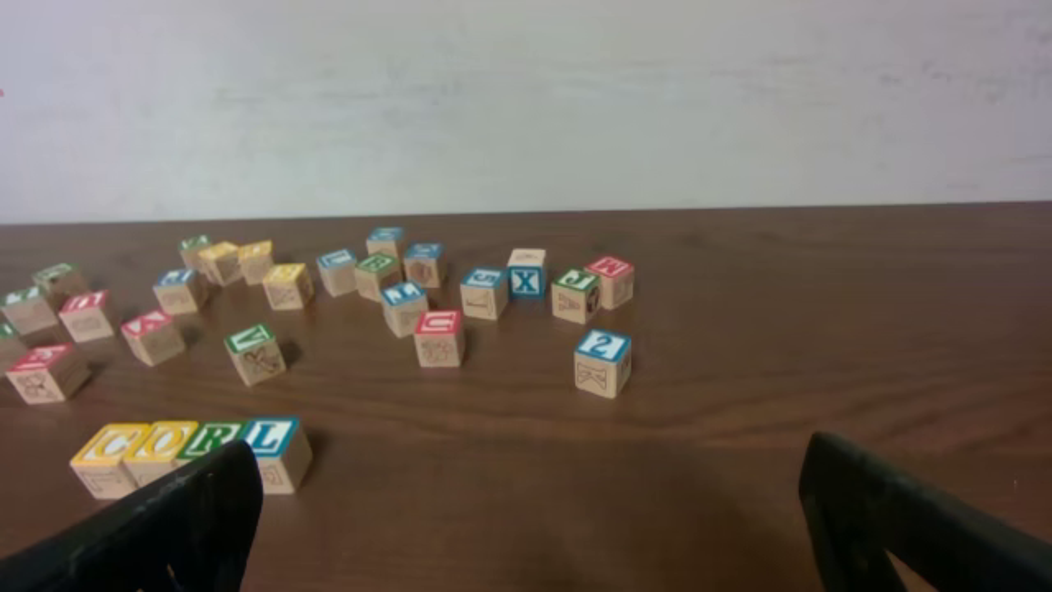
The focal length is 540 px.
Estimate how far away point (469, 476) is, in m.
0.304
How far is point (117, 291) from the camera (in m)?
0.529
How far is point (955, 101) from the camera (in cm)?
53.1
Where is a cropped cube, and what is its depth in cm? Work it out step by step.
Position in the image: (484, 286)
Endpoints: (484, 268), (484, 318)
Size in pixels = 318 - 268 = 50 px
Real size ≈ 4.0 cm
Depth = focal length × real size / size in pixels = 540 × 4.0 / 50 = 43.2 cm
